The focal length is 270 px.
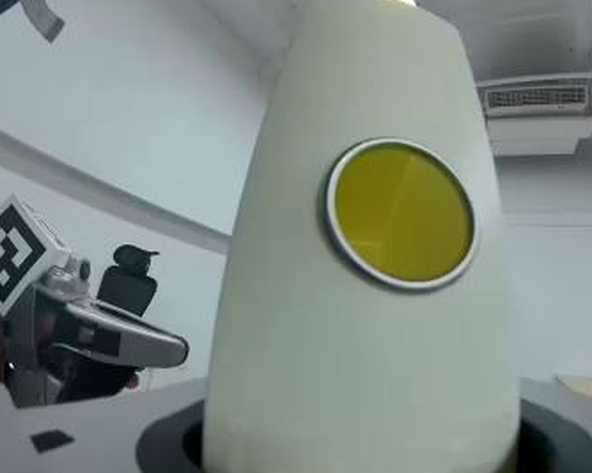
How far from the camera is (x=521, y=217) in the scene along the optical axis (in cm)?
202.7

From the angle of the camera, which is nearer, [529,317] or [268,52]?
[529,317]

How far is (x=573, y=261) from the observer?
1594mm

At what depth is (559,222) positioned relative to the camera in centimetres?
176.0

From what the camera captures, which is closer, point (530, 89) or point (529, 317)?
point (530, 89)

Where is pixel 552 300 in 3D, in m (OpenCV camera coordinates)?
(2.235, 0.599, 1.654)

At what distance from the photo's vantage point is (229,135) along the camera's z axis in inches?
88.75

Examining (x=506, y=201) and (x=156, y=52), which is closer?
(x=156, y=52)

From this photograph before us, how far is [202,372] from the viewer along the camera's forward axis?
2.220 meters

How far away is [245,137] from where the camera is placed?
2368mm

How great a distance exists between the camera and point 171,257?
2.071m

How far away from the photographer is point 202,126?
6.800 feet

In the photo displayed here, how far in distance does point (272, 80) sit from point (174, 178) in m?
1.418

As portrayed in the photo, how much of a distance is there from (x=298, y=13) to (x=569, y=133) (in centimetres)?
269.6

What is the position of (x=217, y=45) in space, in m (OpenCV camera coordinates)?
(-0.753, -1.625, 2.065)

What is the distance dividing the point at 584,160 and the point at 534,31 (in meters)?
1.448

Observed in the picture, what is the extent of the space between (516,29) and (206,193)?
9.528 feet

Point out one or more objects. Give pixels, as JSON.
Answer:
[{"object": "round yellow disc", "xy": [399, 211]}]
